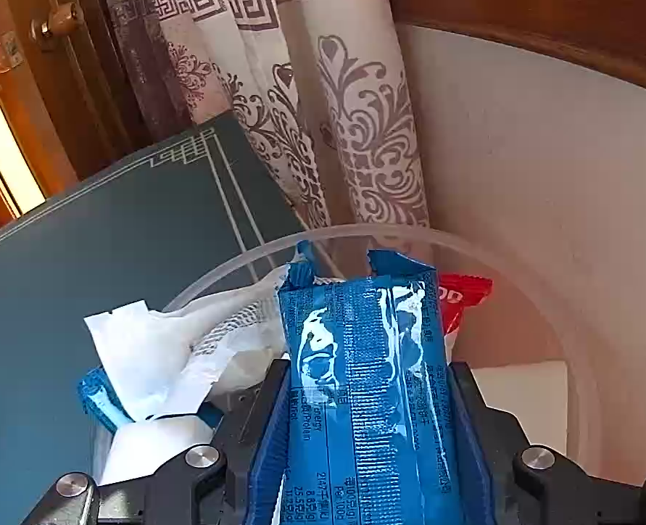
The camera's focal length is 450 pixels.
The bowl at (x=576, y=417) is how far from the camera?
about 5.6 inches
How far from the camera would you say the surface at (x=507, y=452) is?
about 3.1 inches
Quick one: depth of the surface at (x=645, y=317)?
about 5.1 inches
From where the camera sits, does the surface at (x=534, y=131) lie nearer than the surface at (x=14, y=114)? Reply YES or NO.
YES
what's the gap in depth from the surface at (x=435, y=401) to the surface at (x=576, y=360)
about 2.2 inches
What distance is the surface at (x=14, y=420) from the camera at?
about 9.9 inches
